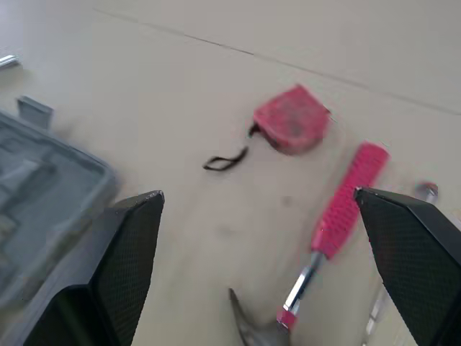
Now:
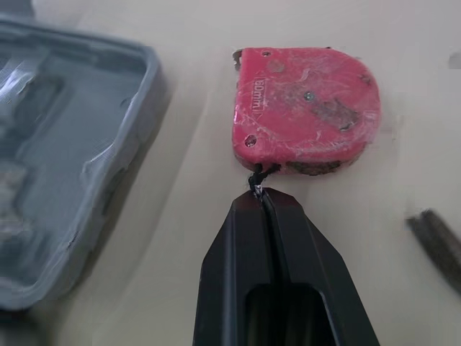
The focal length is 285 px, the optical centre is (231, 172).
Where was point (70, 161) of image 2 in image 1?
[44, 222]
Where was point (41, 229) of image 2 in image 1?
[13, 263]
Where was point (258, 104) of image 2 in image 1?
hidden
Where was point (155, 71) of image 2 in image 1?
[108, 180]
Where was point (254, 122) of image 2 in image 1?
hidden
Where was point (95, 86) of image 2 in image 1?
[73, 177]
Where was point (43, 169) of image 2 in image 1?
[26, 225]
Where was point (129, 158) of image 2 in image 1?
[79, 227]
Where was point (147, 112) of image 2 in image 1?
[98, 201]
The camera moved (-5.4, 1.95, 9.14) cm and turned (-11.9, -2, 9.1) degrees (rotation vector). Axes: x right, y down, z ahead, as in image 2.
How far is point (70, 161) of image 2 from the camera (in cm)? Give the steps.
In image 1: (44, 222)
Lens distortion: small
With the camera's turn undone = (44, 222) rotated by (11.9, 2, -9.1) degrees = (67, 189)
Shift in y = 189 − 161 = 28 px
Pixels from centre = 189 − 172 = 17 px
Depth = (focal length × move down − pixels from centre × move ahead) ÷ shift = (285 × 1.95 − 17 × 9.14) ÷ 28 = (555.75 − 155.38) ÷ 28 = 400.37 ÷ 28 = 14.3 cm
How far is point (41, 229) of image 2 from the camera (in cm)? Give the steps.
In image 1: (13, 263)
Lens distortion: small
With the camera's turn undone = (13, 263) rotated by (11.9, 2, -9.1) degrees = (50, 229)
Shift in x = 50 − 41 = 9 px, too small to triangulate
Depth ≈ 12.4 cm
